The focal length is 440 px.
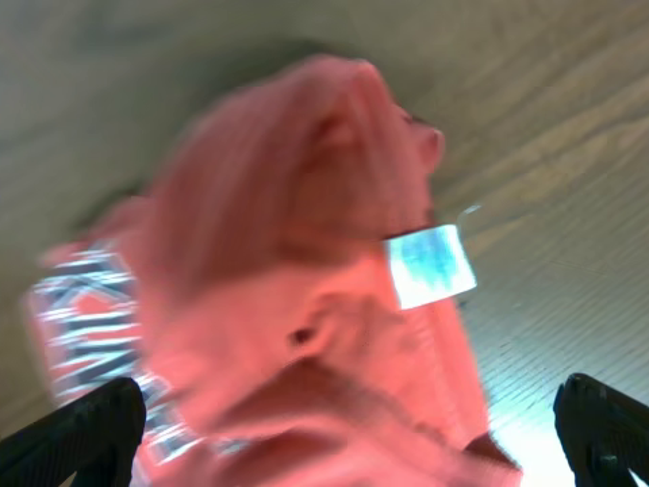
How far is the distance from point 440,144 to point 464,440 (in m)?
0.158

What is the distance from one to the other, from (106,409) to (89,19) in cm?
27.0

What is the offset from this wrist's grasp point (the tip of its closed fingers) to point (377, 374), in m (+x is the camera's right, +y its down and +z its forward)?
(0.021, 0.030, 0.118)

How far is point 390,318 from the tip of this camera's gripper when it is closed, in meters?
0.121

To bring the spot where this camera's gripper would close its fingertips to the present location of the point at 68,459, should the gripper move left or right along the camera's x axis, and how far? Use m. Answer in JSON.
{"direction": "left", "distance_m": 0.047}

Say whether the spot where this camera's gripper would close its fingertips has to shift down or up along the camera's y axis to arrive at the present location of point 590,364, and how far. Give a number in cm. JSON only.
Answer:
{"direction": "down", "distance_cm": 3.0}

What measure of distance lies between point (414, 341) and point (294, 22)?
0.620ft

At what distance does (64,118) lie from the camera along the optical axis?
0.897 ft

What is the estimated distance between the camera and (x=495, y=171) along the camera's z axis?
0.231 meters

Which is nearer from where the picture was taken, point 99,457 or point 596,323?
point 99,457

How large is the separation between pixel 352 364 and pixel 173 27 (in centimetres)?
21.8

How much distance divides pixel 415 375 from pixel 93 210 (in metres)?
0.208

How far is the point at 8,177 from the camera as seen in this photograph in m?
0.278

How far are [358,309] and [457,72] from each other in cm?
14.0

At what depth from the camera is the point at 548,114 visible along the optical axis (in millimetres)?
227

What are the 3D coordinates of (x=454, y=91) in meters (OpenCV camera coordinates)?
(0.072, -0.083, 0.236)

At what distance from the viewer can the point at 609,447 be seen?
7.5 cm

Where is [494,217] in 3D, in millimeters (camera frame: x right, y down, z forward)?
(92, -14, 231)

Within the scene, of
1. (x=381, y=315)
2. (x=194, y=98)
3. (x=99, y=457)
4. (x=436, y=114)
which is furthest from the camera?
(x=194, y=98)

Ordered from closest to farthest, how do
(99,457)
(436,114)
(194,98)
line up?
1. (99,457)
2. (436,114)
3. (194,98)

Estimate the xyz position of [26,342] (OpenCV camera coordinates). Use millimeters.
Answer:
(-179, 60, 274)

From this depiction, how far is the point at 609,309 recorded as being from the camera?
0.723 feet

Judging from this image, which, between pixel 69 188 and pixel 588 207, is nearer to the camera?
pixel 588 207

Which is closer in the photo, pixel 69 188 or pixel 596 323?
pixel 596 323

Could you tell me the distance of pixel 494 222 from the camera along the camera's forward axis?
0.231m

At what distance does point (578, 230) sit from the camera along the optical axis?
0.734 feet

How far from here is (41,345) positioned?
27.2 centimetres
